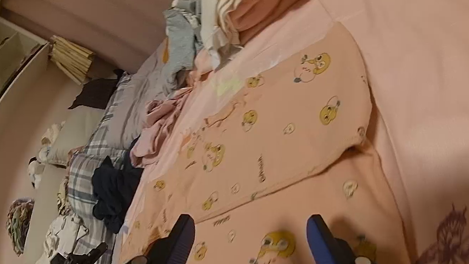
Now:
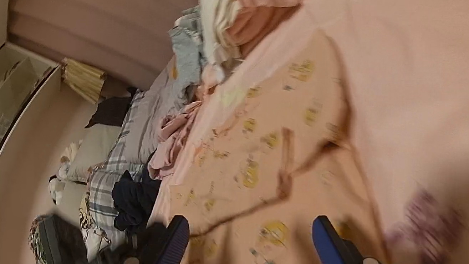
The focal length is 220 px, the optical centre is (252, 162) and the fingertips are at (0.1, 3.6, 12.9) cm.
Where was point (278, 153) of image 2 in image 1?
[283, 151]
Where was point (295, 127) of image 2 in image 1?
[306, 124]
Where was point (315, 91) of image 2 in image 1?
[332, 86]
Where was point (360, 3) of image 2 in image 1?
[381, 1]
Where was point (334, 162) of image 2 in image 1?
[355, 169]
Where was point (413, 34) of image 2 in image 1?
[446, 43]
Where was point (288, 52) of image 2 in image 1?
[298, 42]
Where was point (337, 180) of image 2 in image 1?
[362, 191]
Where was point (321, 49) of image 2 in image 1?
[341, 42]
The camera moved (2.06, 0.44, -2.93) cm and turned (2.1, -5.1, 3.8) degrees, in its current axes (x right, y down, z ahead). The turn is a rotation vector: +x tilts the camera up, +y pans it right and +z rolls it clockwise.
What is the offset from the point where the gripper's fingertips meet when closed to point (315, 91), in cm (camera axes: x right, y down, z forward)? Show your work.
Same point in image 1: (332, 86)
Lens distortion: noticeable, but triangulation still works here
With the camera's turn undone = (332, 86) rotated by (-2.1, 5.1, -3.8) degrees = (349, 86)
Disparity in x = 349 − 315 = 34 px
Pixels from centre = 349 − 252 = 97 px
Depth = (focal length × move right − pixels from centre × move ahead) ÷ disparity = (220 × 2.06 − 97 × (-2.93)) ÷ 34 = (453.2 − (-284.21)) ÷ 34 = 737.41 ÷ 34 = 21.7 cm
Right of the camera ≈ 6.7 cm
Down from the camera ≈ -7.6 cm
From the fingertips = (right, down, depth) − fingertips = (6.7, -7.6, 21.7) − (0.1, 3.6, 12.9) = (6.6, -11.2, 8.8) cm
Between the fingers? no
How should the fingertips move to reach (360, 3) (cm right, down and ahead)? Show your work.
Same point in image 1: (381, 1)
Lens distortion: too large to triangulate
Depth ≈ 18.5 cm
Right of the camera ≈ 12.9 cm
Down from the camera ≈ -19.0 cm
From the fingertips = (right, down, depth) − fingertips = (12.9, -19.0, 18.5) − (0.1, 3.6, 12.9) = (12.8, -22.6, 5.6) cm
Between the fingers? no
